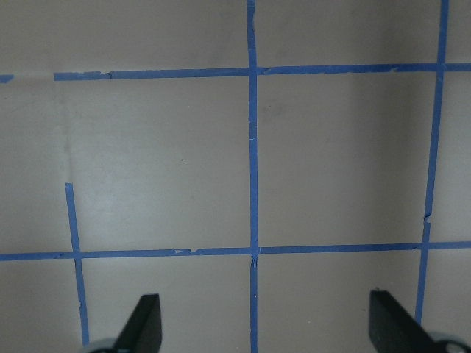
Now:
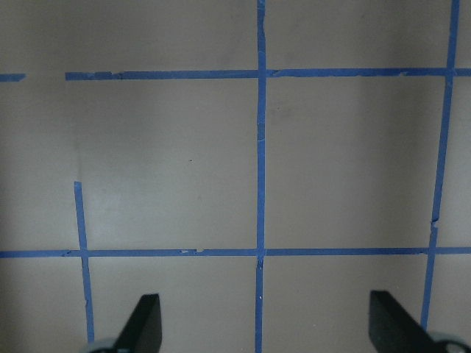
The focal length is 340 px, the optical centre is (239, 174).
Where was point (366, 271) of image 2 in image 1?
[360, 268]
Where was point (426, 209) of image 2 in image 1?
[419, 204]
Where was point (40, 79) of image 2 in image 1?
[29, 80]
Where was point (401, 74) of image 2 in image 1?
[392, 70]
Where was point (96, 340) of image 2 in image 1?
[92, 341]
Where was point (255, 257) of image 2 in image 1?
[249, 255]
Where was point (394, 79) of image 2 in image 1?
[385, 75]
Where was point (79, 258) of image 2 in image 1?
[72, 260]
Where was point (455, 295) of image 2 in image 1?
[449, 289]
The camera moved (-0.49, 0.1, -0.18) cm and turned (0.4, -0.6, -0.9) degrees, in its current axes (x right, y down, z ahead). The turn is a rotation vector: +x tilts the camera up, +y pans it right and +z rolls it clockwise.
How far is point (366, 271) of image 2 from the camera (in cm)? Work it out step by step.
Same point in image 1: (360, 268)
Lens distortion: small
Without the rotation = (360, 268) rotated by (-0.4, 0.6, 0.9) degrees = (363, 273)
Shift in x = 363 - 366 = -3 px, too small to triangulate
Estimated depth ~ 47.7 cm
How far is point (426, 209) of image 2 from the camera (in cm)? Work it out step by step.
Same point in image 1: (419, 204)
Lens distortion: small
Without the rotation = (419, 204) rotated by (-0.4, 0.6, 0.9) degrees = (423, 209)
Shift in x = 423 - 426 = -3 px, too small to triangulate
Estimated depth ~ 46.0 cm
